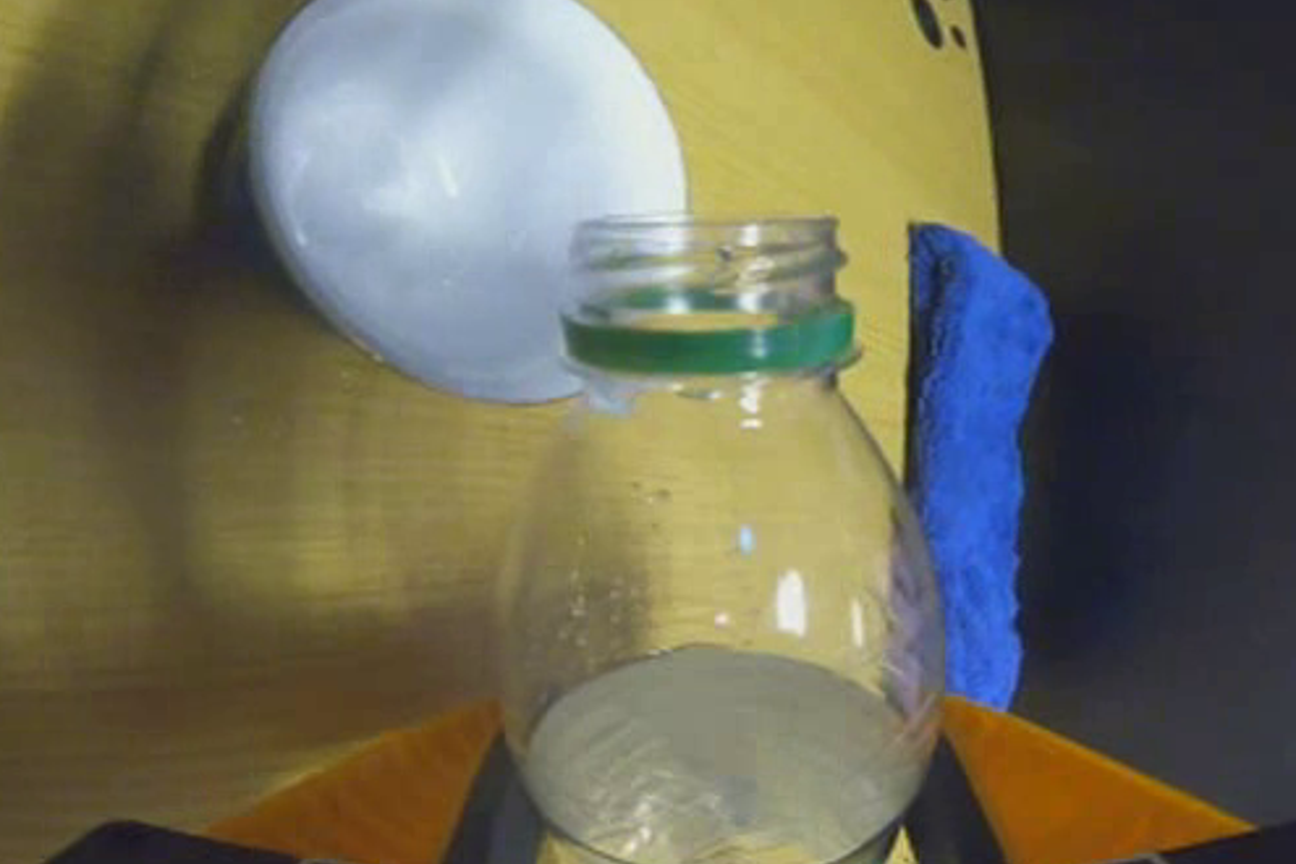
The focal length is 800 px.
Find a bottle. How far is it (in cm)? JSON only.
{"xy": [721, 577], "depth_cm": 9.6}
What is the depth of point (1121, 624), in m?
0.423
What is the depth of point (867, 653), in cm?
10.2
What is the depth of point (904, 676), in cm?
10.6
